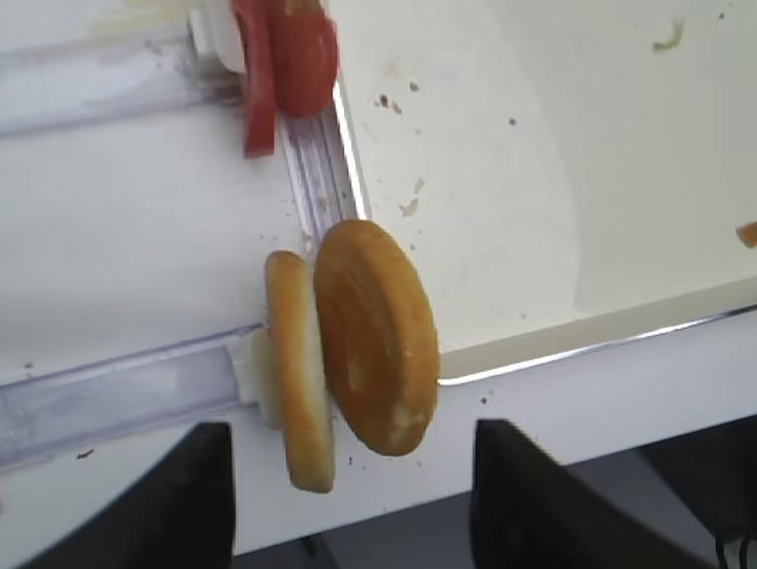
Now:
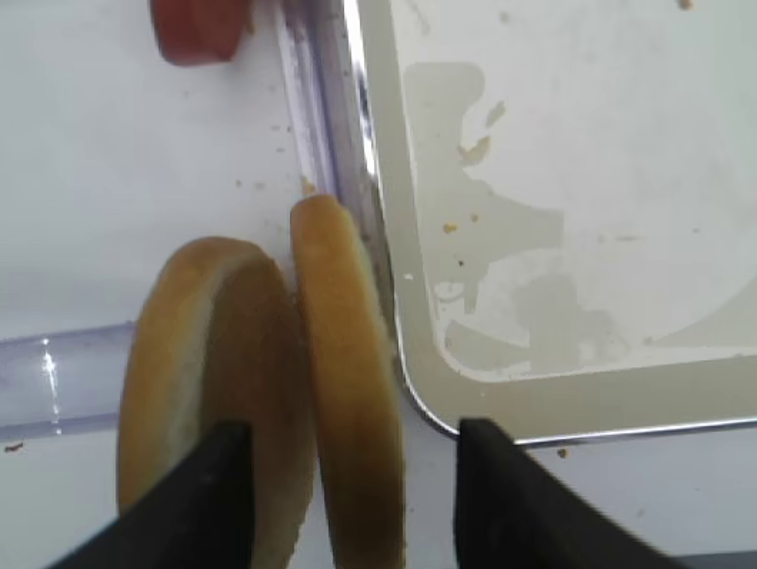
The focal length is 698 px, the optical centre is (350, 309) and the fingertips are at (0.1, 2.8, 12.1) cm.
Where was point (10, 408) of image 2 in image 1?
[86, 420]
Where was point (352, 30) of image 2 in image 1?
[344, 135]
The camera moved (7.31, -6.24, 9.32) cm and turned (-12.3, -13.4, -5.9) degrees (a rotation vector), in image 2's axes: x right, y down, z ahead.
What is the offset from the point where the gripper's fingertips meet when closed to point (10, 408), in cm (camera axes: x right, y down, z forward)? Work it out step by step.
Same point in image 1: (86, 420)
Lens distortion: small
Without the rotation = (86, 420) rotated by (12.3, 13.4, 5.9) degrees = (260, 249)
Parallax in x = 260 - 10 = 250 px
Pixels from centre = 260 - 350 = -90 px
Depth = (focal length · move right - pixels from centre · move ahead) / parallax = (698 · 7.31 - (-90) · 9.32) / 250 = (5102.38 - (-838.8)) / 250 = 5941.18 / 250 = 23.8 cm
Right of the camera = (x - centre x) · depth / focal length = (10 - 350) · 23.8 / 698 = -11.6 cm
Down from the camera = (y - centre y) · depth / focal length = (408 - 309) · 23.8 / 698 = 3.4 cm
From the fingertips = (right, down, depth) - fingertips = (-11.6, 3.4, 23.8) - (0.1, 2.8, 12.1) = (-11.7, 0.6, 11.7) cm
If I closed now, would that point be between the fingertips? no
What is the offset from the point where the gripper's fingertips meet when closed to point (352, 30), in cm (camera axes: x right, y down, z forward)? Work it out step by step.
Same point in image 1: (344, 135)
Lens distortion: small
Without the rotation = (344, 135) rotated by (12.3, 13.4, 5.9) degrees = (546, -35)
Parallax in x = 546 - 352 = 194 px
Pixels from centre = 546 - 350 = 196 px
Depth = (focal length · move right - pixels from centre · move ahead) / parallax = (698 · 7.31 - 196 · 9.32) / 194 = (5102.38 - 1826.72) / 194 = 3275.66 / 194 = 16.9 cm
Right of the camera = (x - centre x) · depth / focal length = (352 - 350) · 16.9 / 698 = 0.0 cm
Down from the camera = (y - centre y) · depth / focal length = (30 - 309) · 16.9 / 698 = -6.8 cm
From the fingertips = (right, down, depth) - fingertips = (0.0, -6.8, 16.9) - (0.1, 2.8, 12.1) = (-0.1, -9.6, 4.8) cm
If I closed now, would that point be between the fingertips? no
